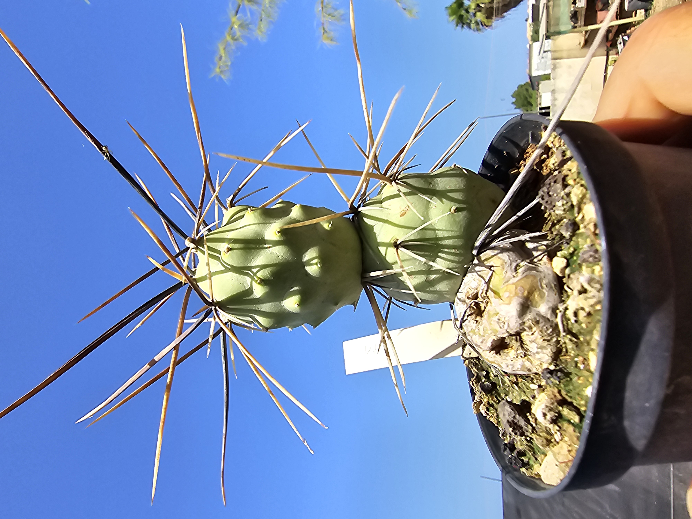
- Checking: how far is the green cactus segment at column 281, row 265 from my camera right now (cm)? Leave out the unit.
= 12.5
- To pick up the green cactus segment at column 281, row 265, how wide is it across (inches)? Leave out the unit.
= 1.1
